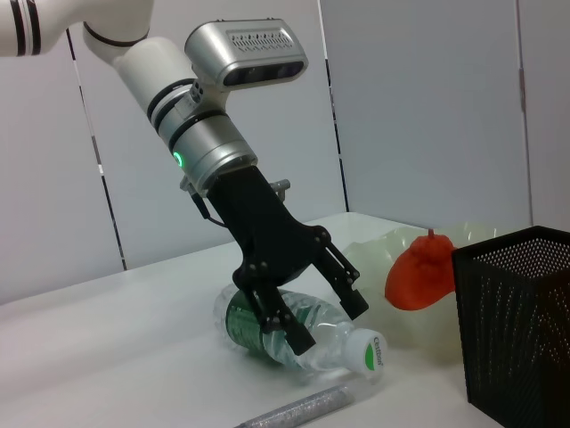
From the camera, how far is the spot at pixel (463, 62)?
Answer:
66.8 centimeters
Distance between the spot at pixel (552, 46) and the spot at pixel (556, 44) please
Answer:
0.4 centimeters
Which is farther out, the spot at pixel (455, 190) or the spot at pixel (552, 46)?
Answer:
the spot at pixel (455, 190)
